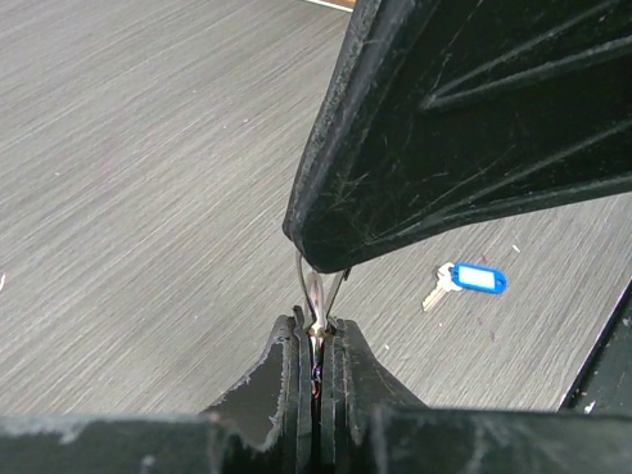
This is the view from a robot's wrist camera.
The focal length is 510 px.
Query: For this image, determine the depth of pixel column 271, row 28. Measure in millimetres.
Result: 585
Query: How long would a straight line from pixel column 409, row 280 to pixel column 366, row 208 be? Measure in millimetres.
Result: 338
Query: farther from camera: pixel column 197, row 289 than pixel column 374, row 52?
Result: yes
